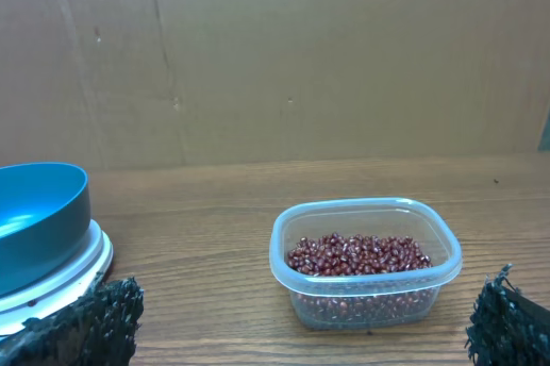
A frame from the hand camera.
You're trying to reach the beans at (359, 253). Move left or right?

Right.

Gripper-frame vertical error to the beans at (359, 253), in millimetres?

Shift 129mm down.

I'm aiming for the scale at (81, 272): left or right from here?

For the scale at (81, 272), it's left.

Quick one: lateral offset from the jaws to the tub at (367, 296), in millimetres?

That's 41mm to the right.

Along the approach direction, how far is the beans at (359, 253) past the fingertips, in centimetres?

18.8cm in the pointing direction.

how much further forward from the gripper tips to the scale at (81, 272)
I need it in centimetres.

Roughly 19.1cm ahead of the tips.

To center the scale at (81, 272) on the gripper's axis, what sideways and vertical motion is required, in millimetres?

It's 226mm to the left and 157mm down in the gripper's frame.

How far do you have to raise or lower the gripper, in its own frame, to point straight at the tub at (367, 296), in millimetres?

For the arm to point straight at the tub at (367, 296), its up/down shift in the tool frame is 117mm down.

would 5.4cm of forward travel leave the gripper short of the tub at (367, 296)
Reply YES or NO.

YES

